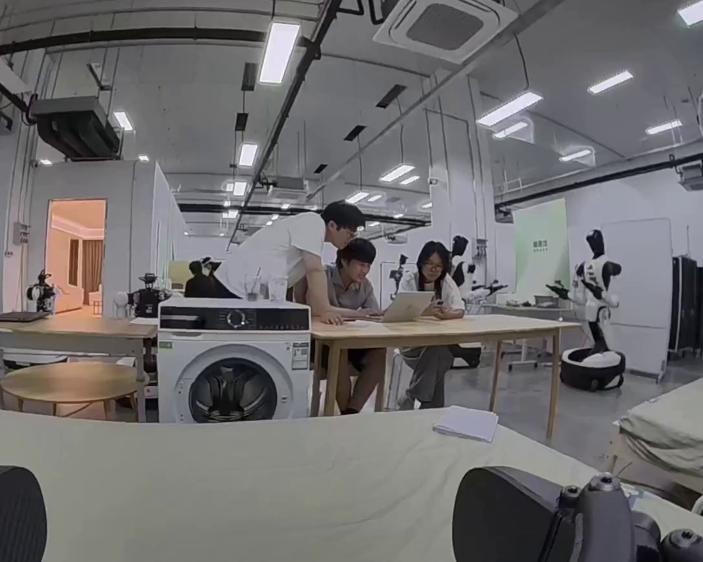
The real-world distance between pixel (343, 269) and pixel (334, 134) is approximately 8.31 meters.
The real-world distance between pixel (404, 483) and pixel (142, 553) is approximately 0.45 meters.
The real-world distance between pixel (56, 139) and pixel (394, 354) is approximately 5.45 meters.
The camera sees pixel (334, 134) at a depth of 9.59 meters.
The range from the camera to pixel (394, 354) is 2.66 meters.
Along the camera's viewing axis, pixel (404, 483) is 0.60 meters out.
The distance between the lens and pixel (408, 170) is 7.73 meters.
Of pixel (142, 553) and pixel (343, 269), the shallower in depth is pixel (142, 553).
